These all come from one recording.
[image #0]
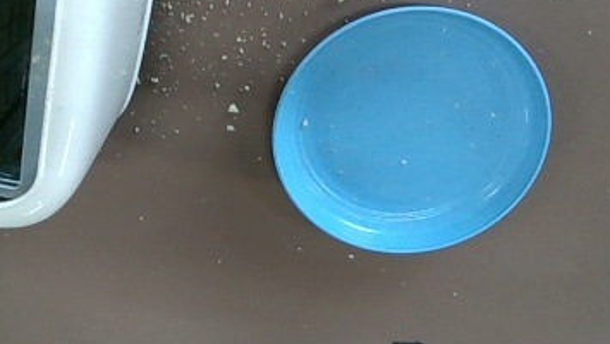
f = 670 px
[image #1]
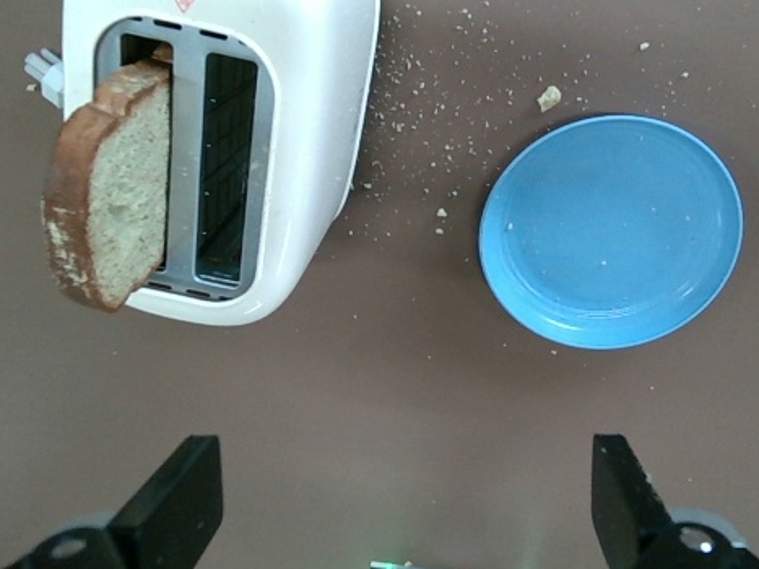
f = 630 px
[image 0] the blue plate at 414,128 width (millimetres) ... 199
